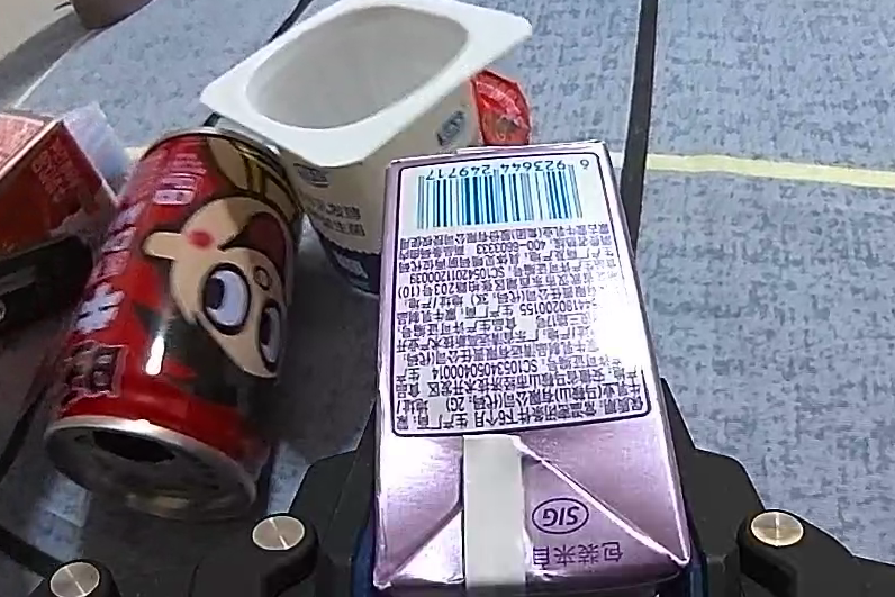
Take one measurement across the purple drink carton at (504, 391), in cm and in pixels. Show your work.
True size ≈ 3.5 cm
Edges: (379, 398), (656, 384)
Size in pixels = sqrt((656 - 379)^2 + (398 - 384)^2) = 277 px
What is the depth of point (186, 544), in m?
0.14
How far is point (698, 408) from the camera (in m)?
0.14
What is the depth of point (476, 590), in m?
0.07
